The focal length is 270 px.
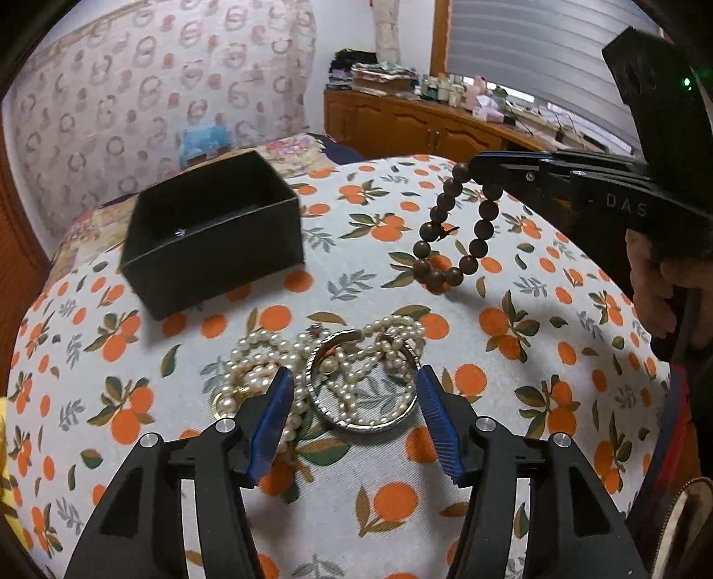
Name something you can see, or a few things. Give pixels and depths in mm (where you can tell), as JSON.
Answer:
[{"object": "orange-print bedspread", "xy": [526, 356], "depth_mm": 162}, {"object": "small gold ring", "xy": [225, 398]}, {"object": "silver bangle", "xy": [363, 387]}, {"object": "black open box", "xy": [214, 240], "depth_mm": 151}]

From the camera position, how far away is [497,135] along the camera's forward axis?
3.120 ft

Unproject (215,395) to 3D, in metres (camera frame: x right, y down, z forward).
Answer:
(-0.081, 0.053, 0.136)

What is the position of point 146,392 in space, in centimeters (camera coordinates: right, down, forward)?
(-13.3, 5.7, 13.0)

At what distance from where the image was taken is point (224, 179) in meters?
0.23

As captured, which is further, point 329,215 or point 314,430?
point 329,215

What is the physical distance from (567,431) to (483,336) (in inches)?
3.67

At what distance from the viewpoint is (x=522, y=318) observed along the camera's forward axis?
0.18 meters

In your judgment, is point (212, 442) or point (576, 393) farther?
point (576, 393)

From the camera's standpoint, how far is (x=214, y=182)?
0.743 feet

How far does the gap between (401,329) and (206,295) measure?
0.14 m

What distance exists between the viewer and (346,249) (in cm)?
22.1

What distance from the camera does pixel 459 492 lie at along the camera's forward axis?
10.8 cm

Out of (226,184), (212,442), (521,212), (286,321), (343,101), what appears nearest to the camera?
(212,442)

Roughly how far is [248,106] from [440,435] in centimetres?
217.7

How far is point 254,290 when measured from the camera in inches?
7.42

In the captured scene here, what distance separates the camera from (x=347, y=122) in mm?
1723

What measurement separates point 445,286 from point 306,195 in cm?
17.8
